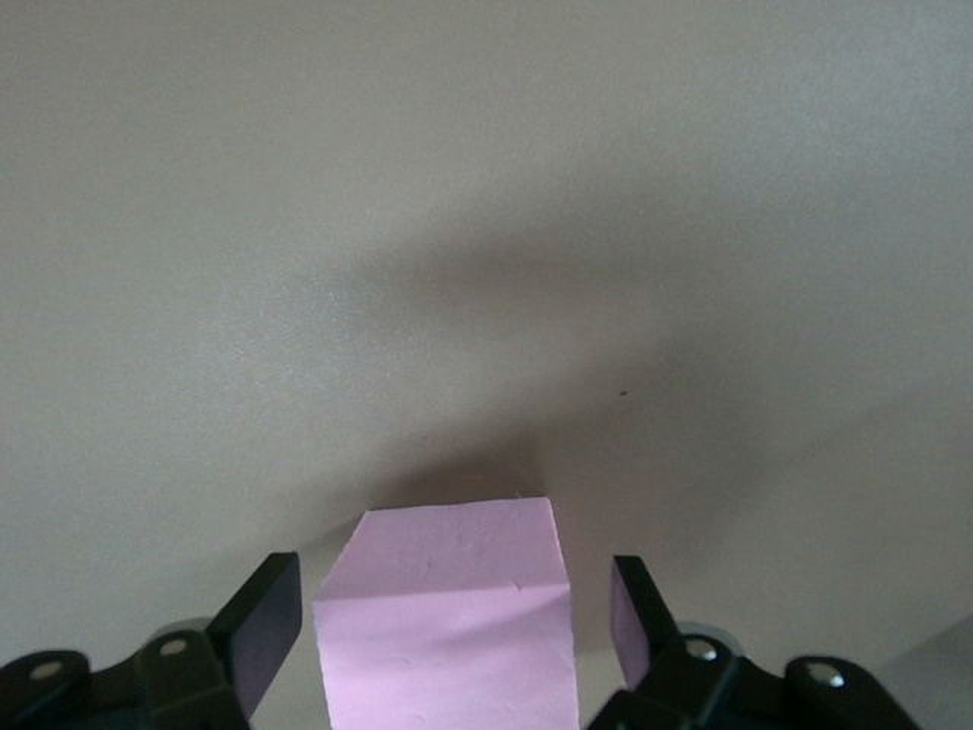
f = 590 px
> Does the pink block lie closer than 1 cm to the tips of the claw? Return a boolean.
false
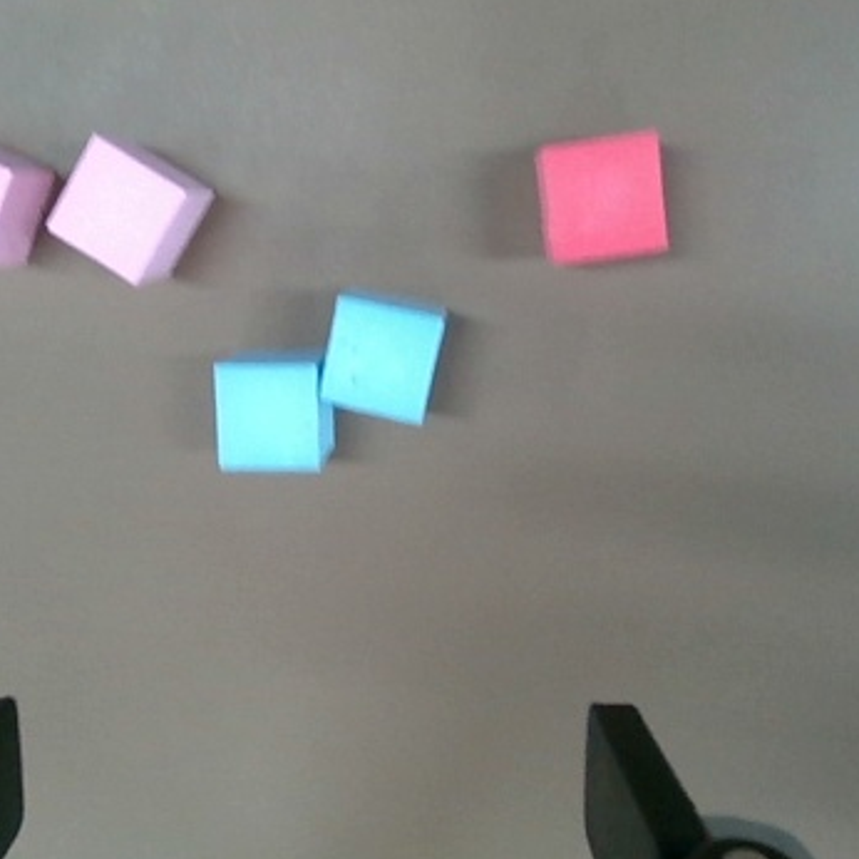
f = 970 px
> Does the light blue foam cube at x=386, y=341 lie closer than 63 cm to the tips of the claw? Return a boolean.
true
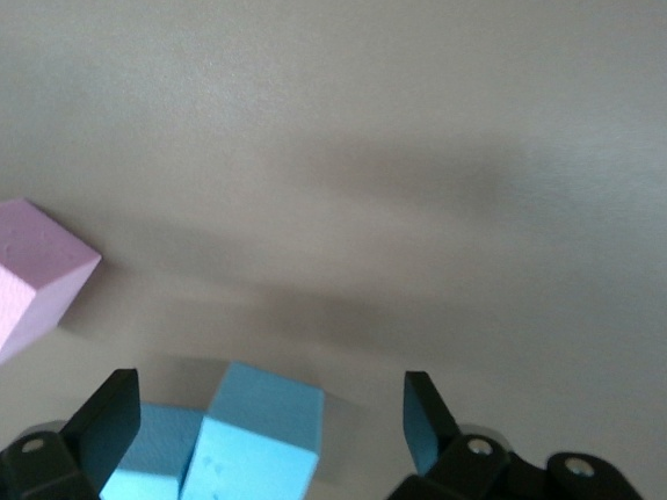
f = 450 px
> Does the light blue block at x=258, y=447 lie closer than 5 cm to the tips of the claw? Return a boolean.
false
